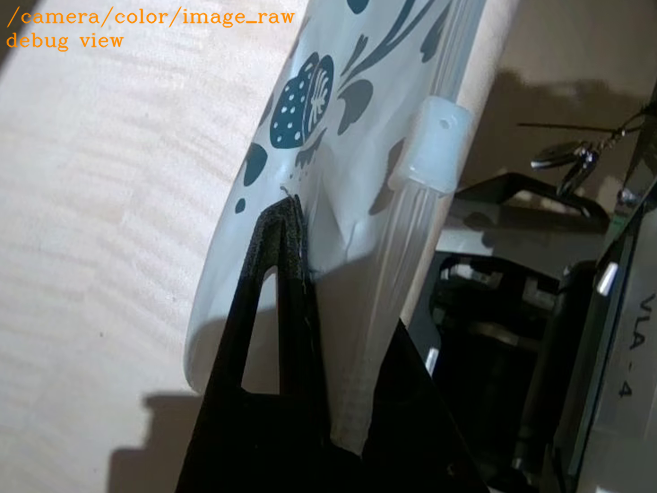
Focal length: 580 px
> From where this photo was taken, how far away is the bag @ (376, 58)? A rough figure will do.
0.11 metres
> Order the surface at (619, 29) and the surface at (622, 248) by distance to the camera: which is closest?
the surface at (622, 248)
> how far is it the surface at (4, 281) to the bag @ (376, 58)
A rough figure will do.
0.19 metres
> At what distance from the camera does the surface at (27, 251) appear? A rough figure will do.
0.22 metres
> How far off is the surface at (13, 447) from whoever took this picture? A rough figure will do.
0.21 metres
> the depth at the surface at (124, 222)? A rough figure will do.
0.23 metres
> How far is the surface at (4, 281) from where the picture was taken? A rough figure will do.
0.22 metres
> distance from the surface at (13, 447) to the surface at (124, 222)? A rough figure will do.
0.10 metres
